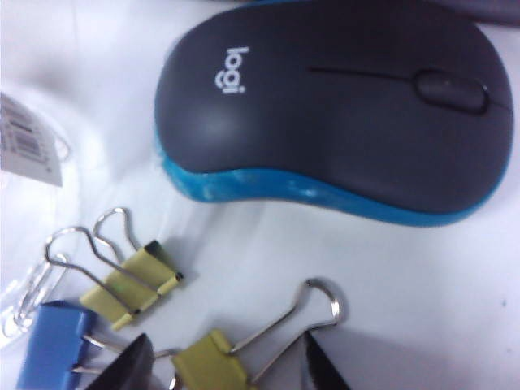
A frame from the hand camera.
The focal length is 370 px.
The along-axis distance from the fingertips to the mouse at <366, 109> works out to 0.6 inches.
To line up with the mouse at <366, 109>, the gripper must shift right.
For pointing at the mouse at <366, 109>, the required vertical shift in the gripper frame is up.
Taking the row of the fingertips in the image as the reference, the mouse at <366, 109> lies above it.
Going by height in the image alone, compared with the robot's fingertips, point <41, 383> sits lower.
